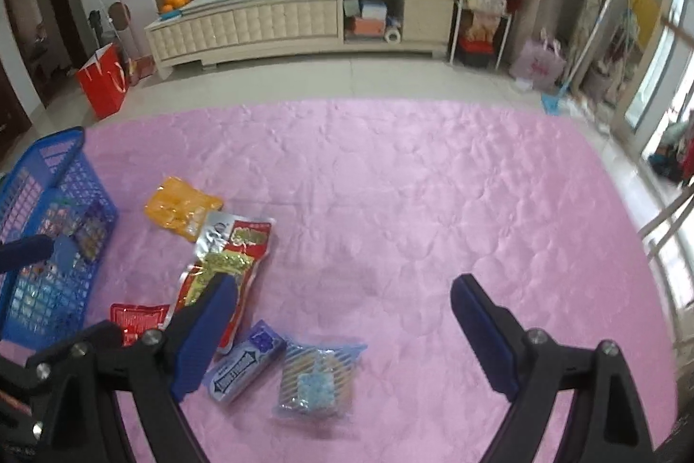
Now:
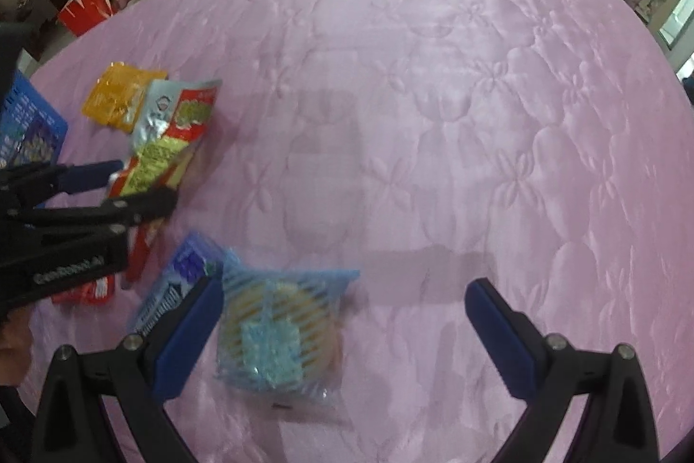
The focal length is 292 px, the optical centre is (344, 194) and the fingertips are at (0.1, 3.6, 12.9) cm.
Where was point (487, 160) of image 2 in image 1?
[440, 282]
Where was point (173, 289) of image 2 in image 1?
[248, 355]
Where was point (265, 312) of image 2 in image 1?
[316, 366]
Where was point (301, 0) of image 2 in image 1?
[323, 158]
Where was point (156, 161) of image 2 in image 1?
[221, 266]
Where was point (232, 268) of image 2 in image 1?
[292, 343]
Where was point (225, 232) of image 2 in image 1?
[279, 322]
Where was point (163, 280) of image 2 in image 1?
[241, 349]
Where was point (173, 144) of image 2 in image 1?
[233, 256]
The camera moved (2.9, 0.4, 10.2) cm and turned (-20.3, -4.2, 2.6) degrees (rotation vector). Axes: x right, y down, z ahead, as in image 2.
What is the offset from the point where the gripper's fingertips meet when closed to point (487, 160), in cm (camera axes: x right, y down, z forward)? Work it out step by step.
In image 1: (440, 282)
Lens distortion: too large to triangulate
Depth by eye ≈ 13.9 cm
Right of the camera ≈ 7.5 cm
Down from the camera ≈ -1.8 cm
Offset = (right, down, depth) - fingertips = (7.5, -1.8, 13.9) - (0.1, 3.6, 12.9) = (7.4, -5.4, 1.0) cm
Would the fingertips close on that exact spot? no
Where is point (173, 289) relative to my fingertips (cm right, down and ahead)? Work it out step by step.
In image 1: (248, 355)
Lens distortion: too large to triangulate
Depth by eye ≈ 11.2 cm
Right of the camera ≈ -7.9 cm
Down from the camera ≈ 4.3 cm
Offset = (right, down, depth) - fingertips = (-7.9, 4.3, 11.2) - (0.1, 3.6, 12.9) = (-8.0, 0.7, -1.7) cm
Would the fingertips close on that exact spot? no
